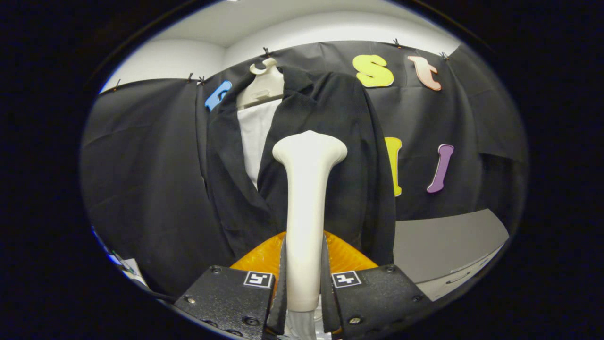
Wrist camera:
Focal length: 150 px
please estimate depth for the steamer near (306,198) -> 128 millimeters.
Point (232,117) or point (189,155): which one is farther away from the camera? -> Point (189,155).
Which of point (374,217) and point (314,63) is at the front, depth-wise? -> Point (374,217).
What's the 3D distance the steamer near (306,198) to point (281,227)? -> 182 millimeters.
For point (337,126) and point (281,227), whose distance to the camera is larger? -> Point (281,227).
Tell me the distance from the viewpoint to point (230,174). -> 269 millimeters.
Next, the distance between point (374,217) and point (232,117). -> 370 millimeters.
